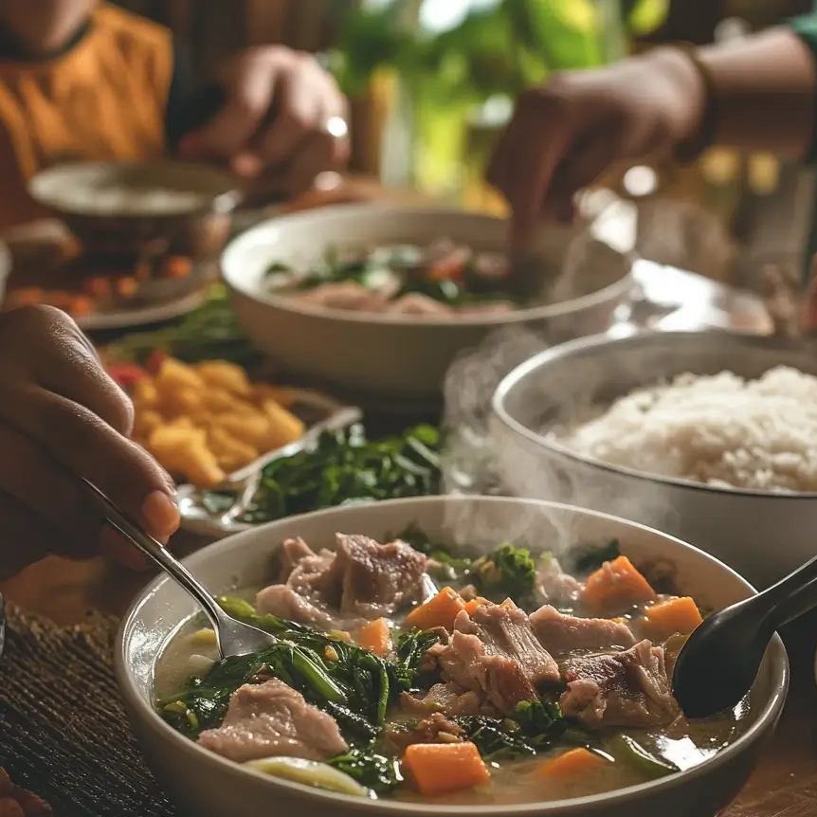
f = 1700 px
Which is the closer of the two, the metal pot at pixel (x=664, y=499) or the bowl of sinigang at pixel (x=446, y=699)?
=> It looks like the bowl of sinigang is nearer.
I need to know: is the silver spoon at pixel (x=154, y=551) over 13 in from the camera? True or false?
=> True
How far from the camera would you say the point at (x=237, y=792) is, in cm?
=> About 52 cm.
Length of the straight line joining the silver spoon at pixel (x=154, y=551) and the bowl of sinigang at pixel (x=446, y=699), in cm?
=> About 12 cm, straight-line.
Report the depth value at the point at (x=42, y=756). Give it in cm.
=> Somewhere near 61 cm.
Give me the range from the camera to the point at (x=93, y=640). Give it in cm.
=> Maybe 69 cm.
